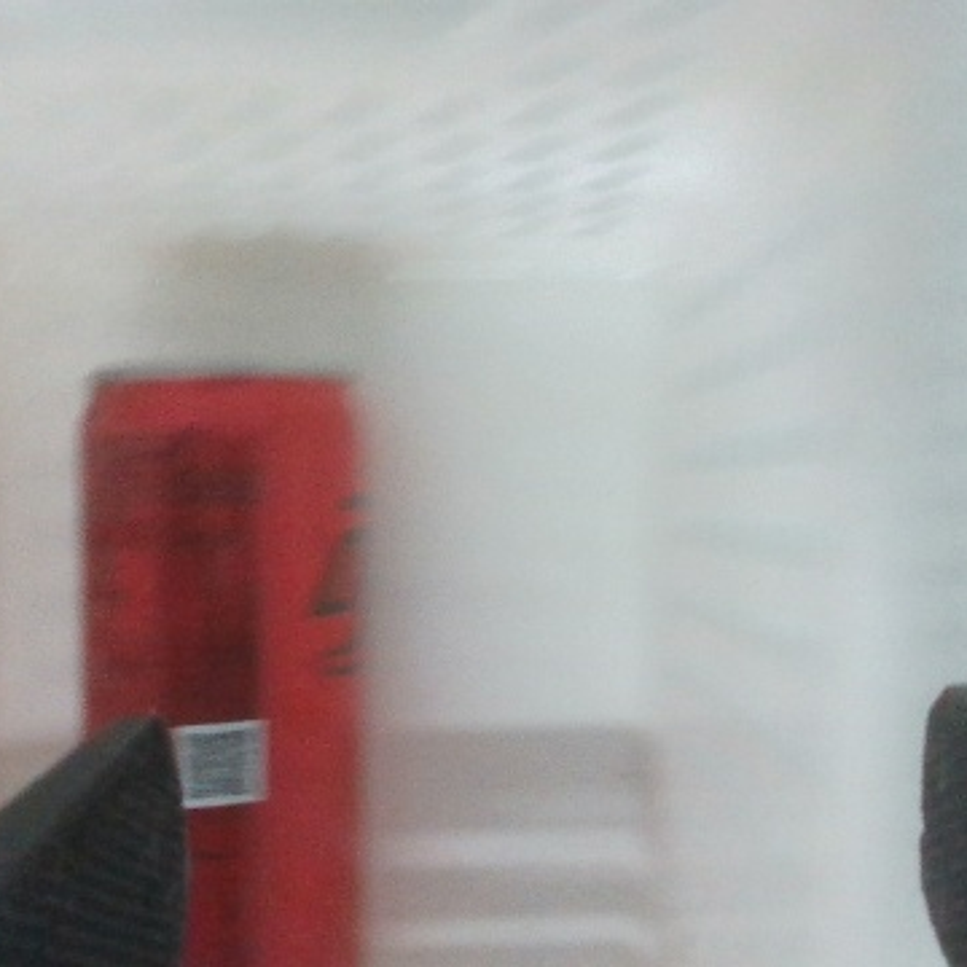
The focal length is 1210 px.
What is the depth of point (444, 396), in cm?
27.0
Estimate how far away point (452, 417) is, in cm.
27.1
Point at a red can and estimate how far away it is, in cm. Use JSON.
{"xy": [221, 509], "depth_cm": 21.8}
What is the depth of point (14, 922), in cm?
8.5
